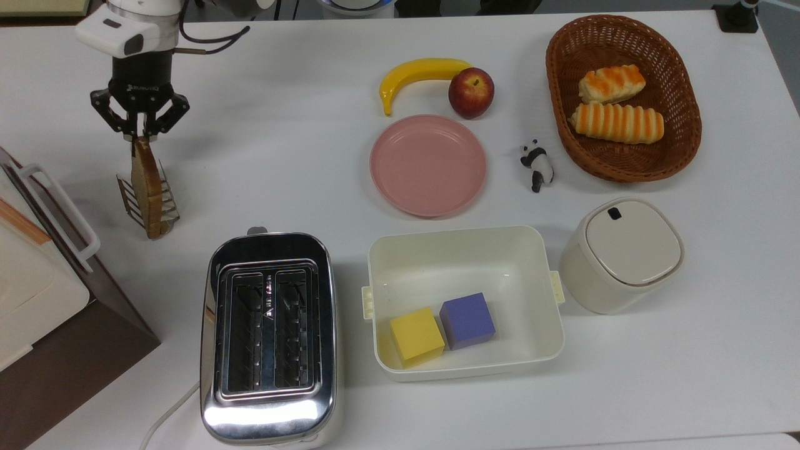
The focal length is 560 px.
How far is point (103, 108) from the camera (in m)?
0.769
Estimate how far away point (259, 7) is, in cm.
74.8
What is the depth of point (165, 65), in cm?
75.4
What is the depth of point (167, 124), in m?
0.825
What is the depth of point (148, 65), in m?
0.736
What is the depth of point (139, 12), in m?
0.685
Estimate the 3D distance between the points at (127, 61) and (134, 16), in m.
0.066
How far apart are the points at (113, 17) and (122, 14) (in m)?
0.012
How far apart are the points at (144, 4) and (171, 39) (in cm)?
5.7
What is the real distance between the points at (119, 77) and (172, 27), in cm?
10.1
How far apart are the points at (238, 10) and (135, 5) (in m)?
0.126
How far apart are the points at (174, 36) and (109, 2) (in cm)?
8.1
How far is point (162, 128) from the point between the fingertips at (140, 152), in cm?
5.9
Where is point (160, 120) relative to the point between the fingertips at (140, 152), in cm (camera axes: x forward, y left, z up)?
-1.5, -3.7, 4.6
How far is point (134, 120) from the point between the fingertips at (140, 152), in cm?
6.7
